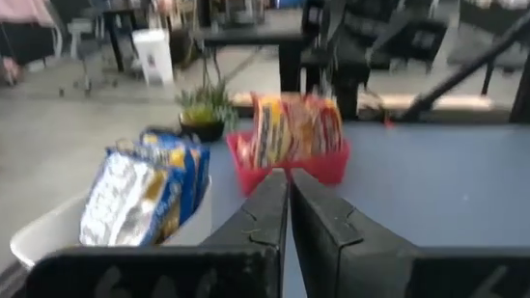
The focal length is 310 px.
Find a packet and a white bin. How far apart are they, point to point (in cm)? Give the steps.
Packet: at (133, 201), depth ≈ 33.4 cm
White bin: at (151, 39), depth ≈ 388.4 cm
Gap in the image plane ≈ 169.4 cm
Depth gap = 388.4 - 33.4 = 355.0 cm
Distance = sqrt(gap in the image plane^2 + depth gap^2) = sqrt(169.4^2 + 355.0^2) = 393.3 cm
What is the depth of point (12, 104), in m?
3.593
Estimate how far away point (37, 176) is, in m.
2.164
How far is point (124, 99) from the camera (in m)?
3.560
